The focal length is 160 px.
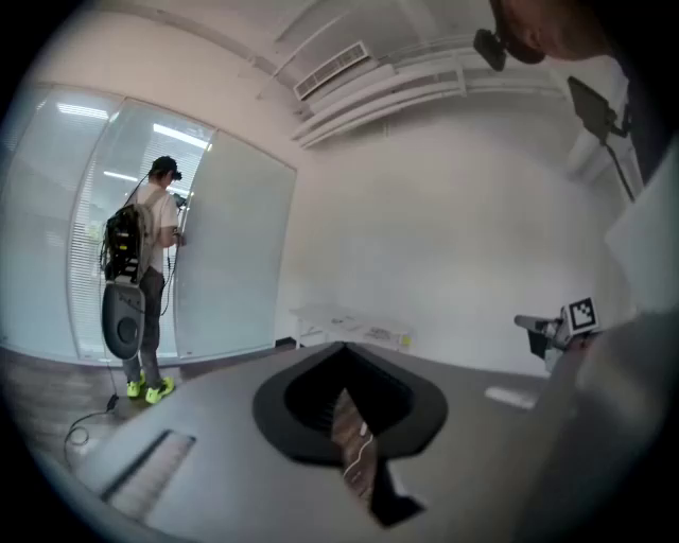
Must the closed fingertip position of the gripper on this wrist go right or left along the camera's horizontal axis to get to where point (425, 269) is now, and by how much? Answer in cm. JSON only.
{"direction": "right", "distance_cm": 59.6}

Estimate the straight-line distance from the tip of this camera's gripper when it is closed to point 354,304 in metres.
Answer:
1.352

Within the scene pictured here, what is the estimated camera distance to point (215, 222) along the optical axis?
1152 millimetres

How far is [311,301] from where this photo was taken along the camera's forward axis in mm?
1803

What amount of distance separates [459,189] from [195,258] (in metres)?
2.093

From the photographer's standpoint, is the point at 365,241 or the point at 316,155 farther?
the point at 316,155

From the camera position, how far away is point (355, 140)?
1.530 metres

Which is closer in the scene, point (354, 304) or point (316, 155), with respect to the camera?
point (354, 304)

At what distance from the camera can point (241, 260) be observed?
4.551 feet

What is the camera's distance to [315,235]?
180.6 cm

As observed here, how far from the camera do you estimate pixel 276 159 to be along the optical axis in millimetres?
1440

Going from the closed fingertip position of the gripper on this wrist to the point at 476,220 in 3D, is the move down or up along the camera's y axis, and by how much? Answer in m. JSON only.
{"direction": "up", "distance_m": 0.377}

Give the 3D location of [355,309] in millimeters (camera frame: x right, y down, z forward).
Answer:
(143, 359, 1423)

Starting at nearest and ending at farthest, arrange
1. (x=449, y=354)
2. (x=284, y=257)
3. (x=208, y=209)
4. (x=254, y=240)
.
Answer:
(x=449, y=354) < (x=208, y=209) < (x=254, y=240) < (x=284, y=257)

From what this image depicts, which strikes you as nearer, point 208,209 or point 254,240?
point 208,209

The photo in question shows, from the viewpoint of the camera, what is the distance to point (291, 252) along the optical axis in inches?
70.93

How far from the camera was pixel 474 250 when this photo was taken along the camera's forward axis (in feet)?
2.756

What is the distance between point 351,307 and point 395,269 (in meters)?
0.531

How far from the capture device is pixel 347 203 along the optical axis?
5.071 feet

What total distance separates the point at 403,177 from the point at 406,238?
531 millimetres

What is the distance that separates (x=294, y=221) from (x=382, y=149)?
1204mm

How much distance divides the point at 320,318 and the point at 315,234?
991mm

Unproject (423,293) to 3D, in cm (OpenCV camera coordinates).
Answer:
(59.0, 16.6, 105.0)

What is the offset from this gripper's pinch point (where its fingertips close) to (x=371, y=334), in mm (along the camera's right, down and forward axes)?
(199, 371, 883)

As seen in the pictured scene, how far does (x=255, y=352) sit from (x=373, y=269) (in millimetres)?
1581

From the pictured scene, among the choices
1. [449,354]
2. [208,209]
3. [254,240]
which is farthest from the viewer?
[254,240]

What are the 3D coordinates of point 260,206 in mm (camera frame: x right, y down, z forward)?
(-790, -632, 1437)
